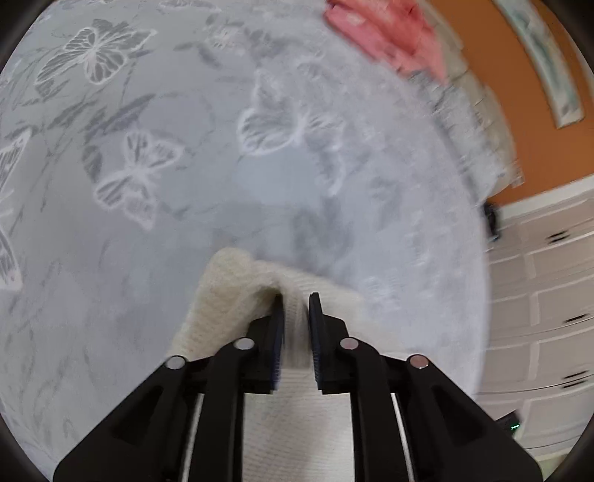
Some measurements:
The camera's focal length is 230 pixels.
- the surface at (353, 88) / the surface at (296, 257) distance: 36 cm
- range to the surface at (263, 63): 22 cm
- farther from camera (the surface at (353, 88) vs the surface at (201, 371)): the surface at (353, 88)
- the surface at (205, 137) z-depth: 16 cm
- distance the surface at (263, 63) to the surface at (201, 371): 30 cm
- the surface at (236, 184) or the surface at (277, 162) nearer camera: the surface at (236, 184)
